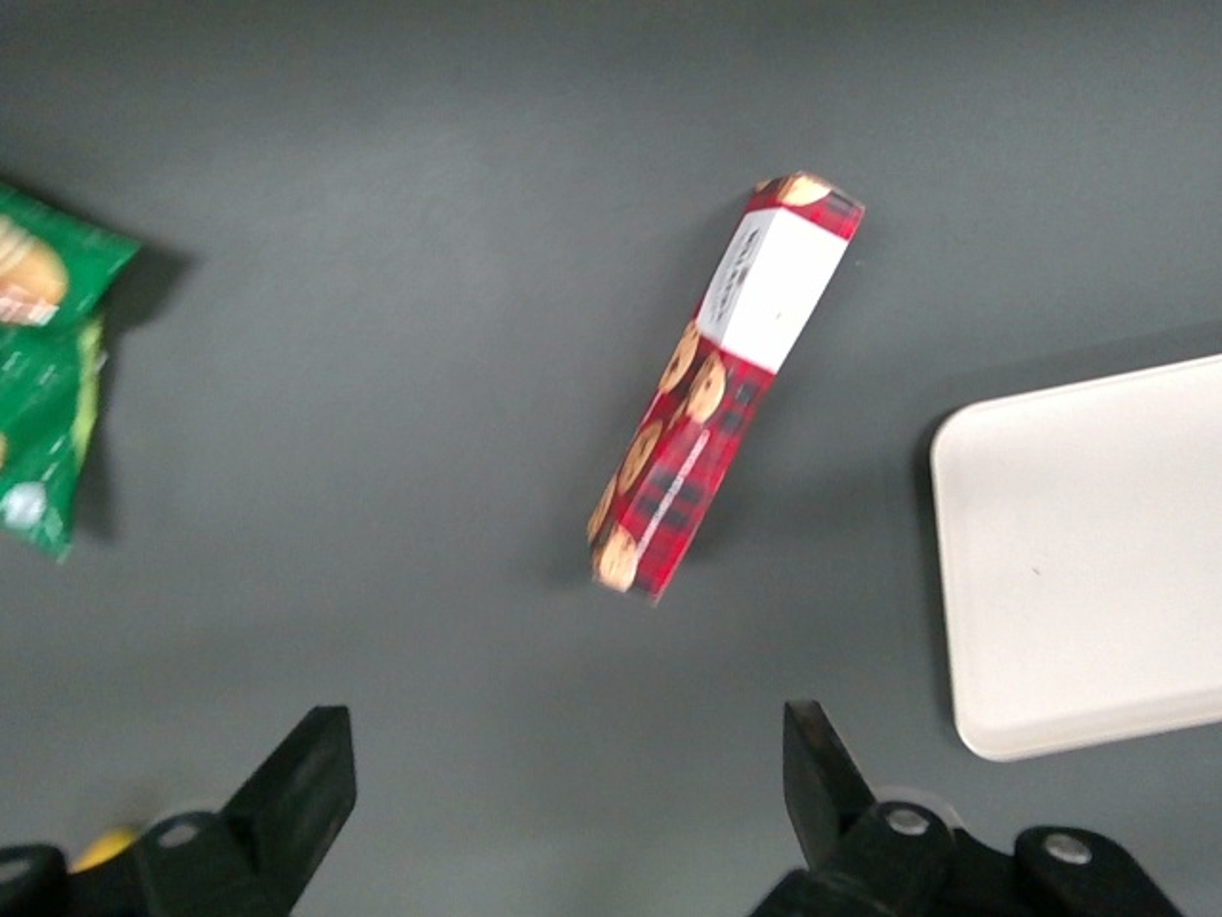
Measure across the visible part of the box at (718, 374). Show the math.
Physical size ≈ 23.4 cm
Edge pixels: (607, 587), (821, 180)
Apparent size = √((821 − 607)² + (587 − 180)²) = 460 px
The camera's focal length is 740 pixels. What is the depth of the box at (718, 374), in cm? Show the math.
Depth = focal length × physical size ÷ apparent size = 740 × 23.4 ÷ 460 = 37.6 cm
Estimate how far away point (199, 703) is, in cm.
51.0
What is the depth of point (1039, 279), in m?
0.457
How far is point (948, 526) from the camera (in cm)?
49.1
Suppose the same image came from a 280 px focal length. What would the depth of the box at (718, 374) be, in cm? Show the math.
Depth = focal length × physical size ÷ apparent size = 280 × 23.4 ÷ 460 = 14.2 cm
